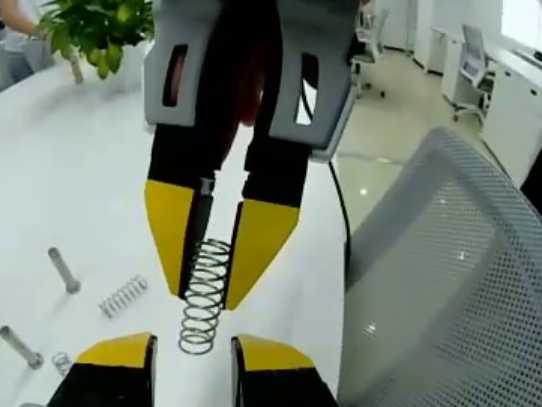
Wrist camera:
At what distance from the camera does the surface at <237, 314> appear? I need it in mm. Format: JSON

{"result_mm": 275}

What's the depth of the surface at <383, 80> in this frame? I need it in mm. Format: JSON

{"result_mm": 3480}

Quick one: depth of the surface at <301, 259>? I need it in mm. Format: JSON

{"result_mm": 331}

